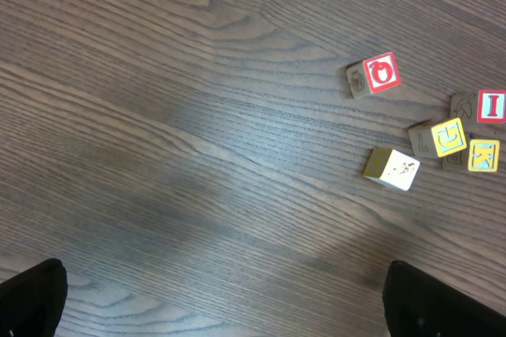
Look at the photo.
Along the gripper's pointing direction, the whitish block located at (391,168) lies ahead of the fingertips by 17.5cm.
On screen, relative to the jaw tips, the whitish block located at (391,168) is higher.
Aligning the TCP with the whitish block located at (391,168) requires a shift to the right.
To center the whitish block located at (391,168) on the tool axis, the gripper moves 15.4cm right and 4.6cm down.
